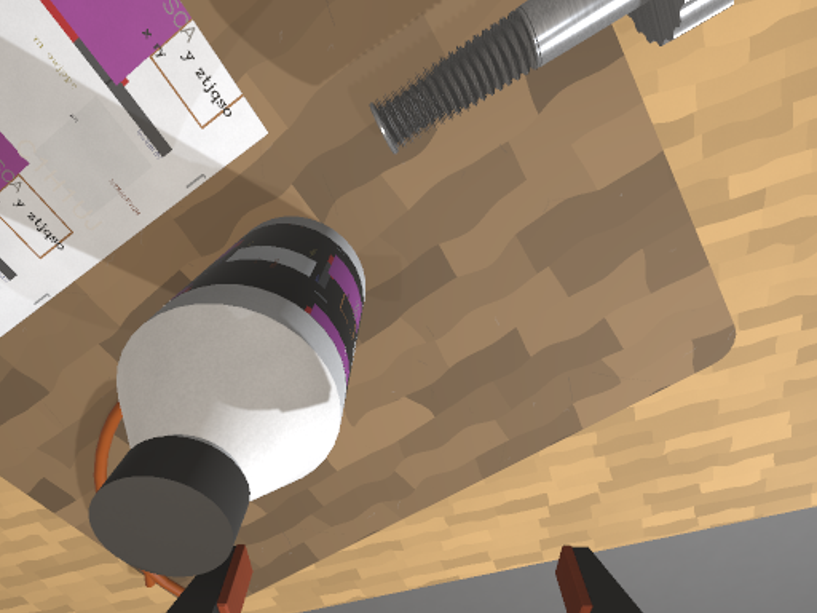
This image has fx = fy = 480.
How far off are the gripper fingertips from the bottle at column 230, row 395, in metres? 0.061 m.
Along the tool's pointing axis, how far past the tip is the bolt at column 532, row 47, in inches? 4.4 in.
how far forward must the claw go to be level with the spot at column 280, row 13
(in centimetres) 14.5 cm.
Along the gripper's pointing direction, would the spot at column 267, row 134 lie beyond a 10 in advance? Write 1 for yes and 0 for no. 0
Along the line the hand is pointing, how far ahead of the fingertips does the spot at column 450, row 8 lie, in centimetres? 14.5 cm.
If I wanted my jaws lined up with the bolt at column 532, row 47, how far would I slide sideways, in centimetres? Right: 4.1 cm.
